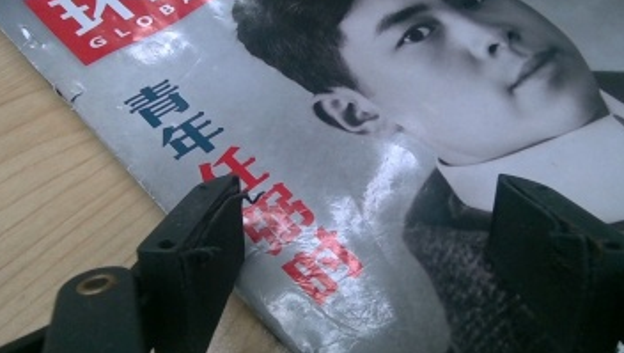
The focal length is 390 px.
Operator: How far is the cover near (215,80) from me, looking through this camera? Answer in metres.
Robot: 0.139
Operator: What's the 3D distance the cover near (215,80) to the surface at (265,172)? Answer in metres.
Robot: 0.043
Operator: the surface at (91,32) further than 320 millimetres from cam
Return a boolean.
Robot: false
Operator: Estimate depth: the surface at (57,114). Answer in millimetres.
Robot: 139
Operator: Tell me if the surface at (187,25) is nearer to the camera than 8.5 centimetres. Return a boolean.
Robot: false
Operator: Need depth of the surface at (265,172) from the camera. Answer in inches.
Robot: 4.7
